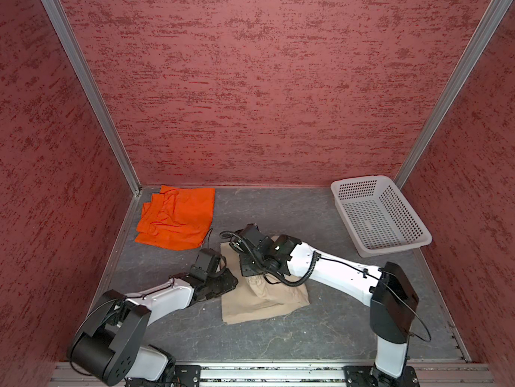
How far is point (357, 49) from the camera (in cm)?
82.0
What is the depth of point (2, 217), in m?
0.60
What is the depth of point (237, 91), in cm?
91.9
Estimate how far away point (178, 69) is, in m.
0.87
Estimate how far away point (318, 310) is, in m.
0.89
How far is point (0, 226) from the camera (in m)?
0.60
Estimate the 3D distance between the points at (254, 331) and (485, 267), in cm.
70.6
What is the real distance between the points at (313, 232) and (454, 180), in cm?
50.8
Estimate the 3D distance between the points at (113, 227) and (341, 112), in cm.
98.4
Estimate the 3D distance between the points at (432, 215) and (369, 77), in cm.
56.3
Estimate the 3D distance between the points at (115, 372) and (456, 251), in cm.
102.2
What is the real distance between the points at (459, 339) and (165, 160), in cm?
125.3
